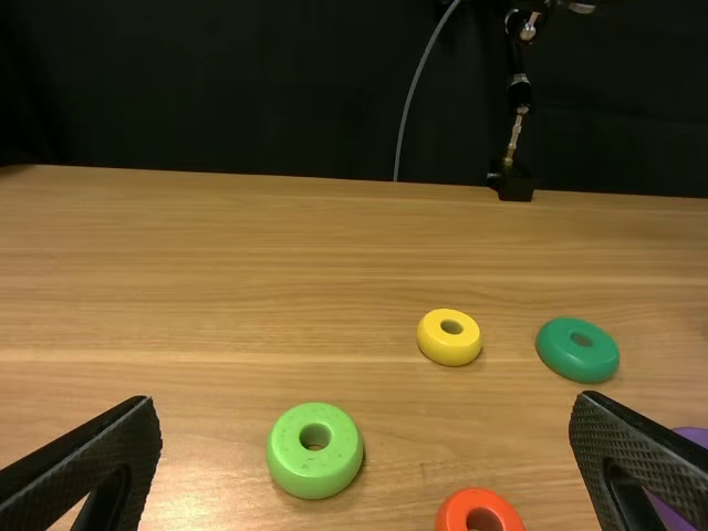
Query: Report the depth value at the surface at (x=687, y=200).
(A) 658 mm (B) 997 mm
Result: (A) 658 mm
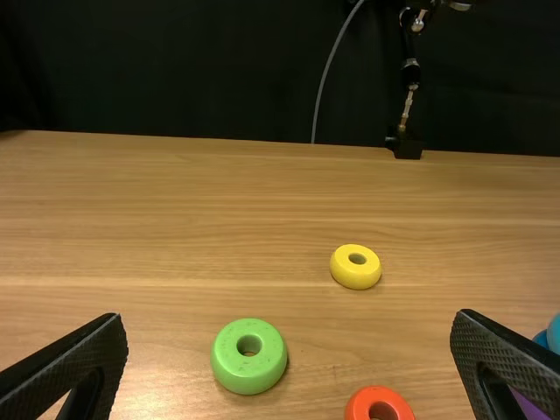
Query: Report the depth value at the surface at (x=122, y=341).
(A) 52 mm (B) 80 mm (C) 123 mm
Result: (B) 80 mm
